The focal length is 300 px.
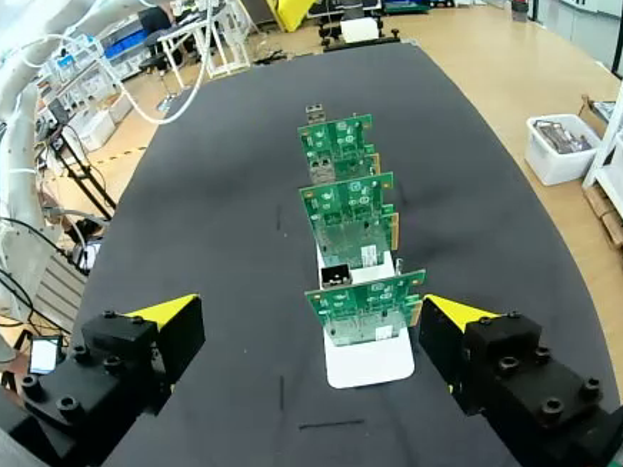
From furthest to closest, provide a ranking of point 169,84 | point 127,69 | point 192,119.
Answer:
point 127,69, point 169,84, point 192,119

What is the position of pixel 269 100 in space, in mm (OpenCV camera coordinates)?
(-91, -276, 586)

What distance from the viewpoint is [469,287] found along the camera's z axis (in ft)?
0.901

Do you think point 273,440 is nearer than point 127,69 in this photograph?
Yes

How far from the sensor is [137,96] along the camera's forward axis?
9.444ft

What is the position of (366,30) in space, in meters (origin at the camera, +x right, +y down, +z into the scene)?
(0.449, -1.673, 2.070)

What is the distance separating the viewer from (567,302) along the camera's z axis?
22.4 cm

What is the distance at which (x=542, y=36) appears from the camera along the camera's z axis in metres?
2.079

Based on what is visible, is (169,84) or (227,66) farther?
(169,84)

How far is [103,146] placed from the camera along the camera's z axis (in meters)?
2.373

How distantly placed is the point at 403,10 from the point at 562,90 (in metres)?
2.312

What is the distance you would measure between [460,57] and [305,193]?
103.05 inches

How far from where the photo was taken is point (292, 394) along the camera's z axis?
25.6 cm

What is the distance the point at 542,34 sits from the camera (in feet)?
6.900

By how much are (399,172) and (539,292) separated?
23.9 cm

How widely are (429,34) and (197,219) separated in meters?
3.077

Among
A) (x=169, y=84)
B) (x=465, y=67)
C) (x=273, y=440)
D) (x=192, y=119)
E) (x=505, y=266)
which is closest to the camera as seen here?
(x=273, y=440)

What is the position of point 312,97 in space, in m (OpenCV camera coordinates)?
(0.000, -0.267, 0.556)

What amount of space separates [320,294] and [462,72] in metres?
2.397

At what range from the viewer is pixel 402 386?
0.780 ft

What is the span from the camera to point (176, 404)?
0.266 metres

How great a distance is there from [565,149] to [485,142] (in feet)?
3.846

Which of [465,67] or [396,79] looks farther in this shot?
[465,67]
